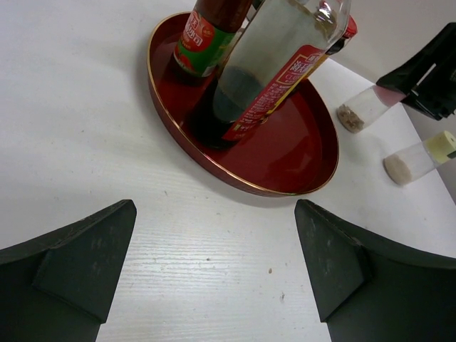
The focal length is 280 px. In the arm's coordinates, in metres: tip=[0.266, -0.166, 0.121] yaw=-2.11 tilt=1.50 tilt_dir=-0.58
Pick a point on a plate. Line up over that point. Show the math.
Plate: pixel (288, 158)
Spot straight below the gripper: (148, 261)
Error right in the image ≈ 0.167 m
Error up in the image ≈ 0.163 m
Image right, in the arm's axes = (cos(yaw), sin(yaw)) = (cos(-2.11), sin(-2.11)) = (-0.513, -0.858)
Image up, in the arm's axes = (-sin(yaw), cos(yaw)) = (0.858, -0.513)
Move = error right × image right + error up × image up = 0.167 × (-0.513, -0.858) + 0.163 × (0.858, -0.513) = (0.054, -0.227) m
Goal = tip + move = (0.266, -0.166) + (0.054, -0.227) = (0.320, -0.393) m
Length of the move = √(0.054² + (-0.227)²) = 0.233 m
Lined up to begin with (within 0.02 m)? 0.233 ≥ 0.02, so no
